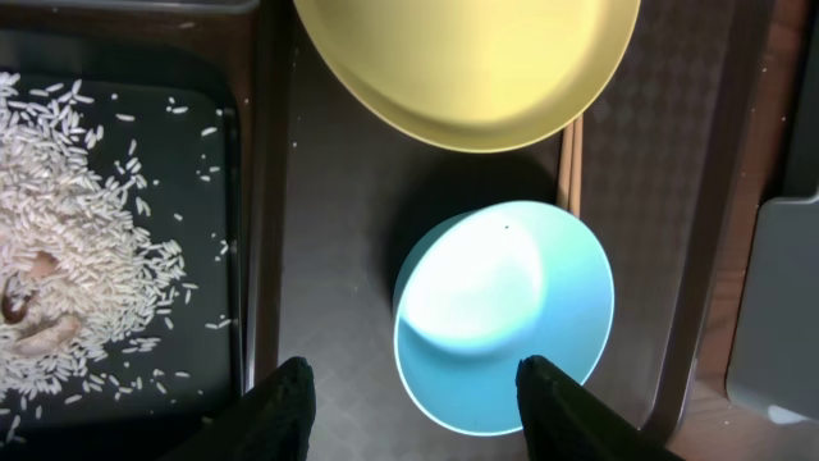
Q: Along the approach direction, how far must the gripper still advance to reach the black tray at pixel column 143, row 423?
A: 2.7 inches
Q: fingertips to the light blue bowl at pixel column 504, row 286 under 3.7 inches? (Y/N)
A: N
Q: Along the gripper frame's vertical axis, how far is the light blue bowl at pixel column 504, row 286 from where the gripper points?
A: 2.7 inches down
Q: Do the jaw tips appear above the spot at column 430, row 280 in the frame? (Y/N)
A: N
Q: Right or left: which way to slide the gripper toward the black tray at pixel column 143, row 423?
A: left
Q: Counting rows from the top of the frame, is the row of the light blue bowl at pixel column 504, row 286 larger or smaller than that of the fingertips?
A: smaller
